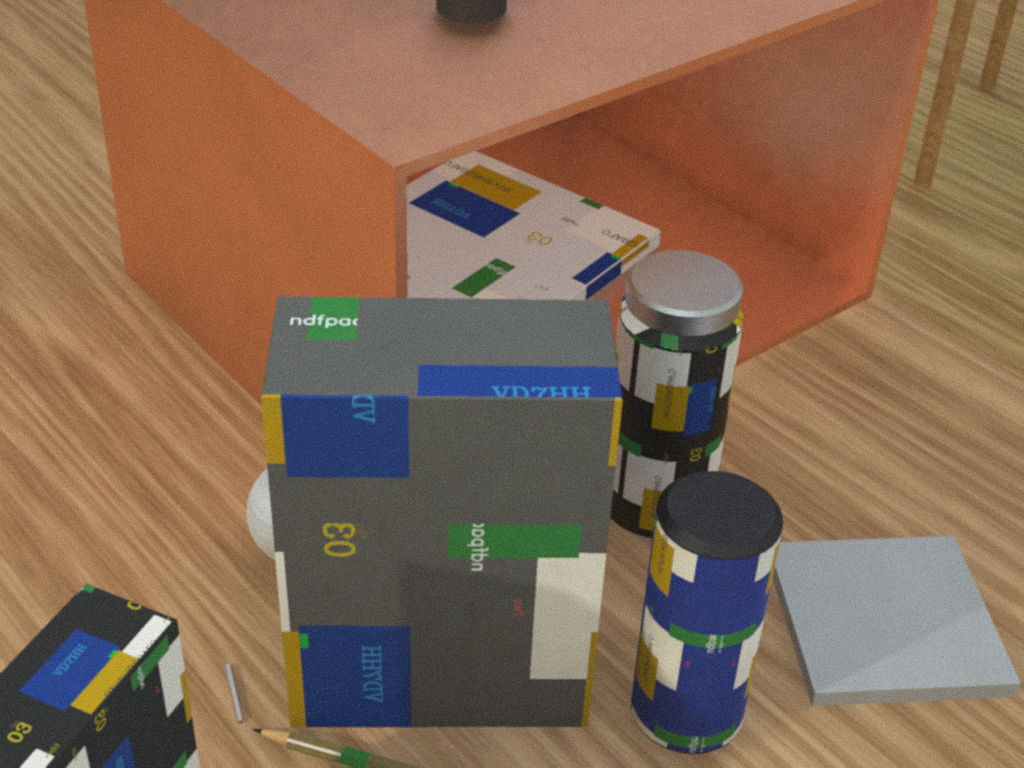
Given the spot at 860,122 and the can at 704,609, return the one farther from the camera.
spot at 860,122
Depth check: which is nearer the camera, the box at 440,506 or the tile at 889,622?
box
distance from camera to the spot at 187,586, in millimeters?
755
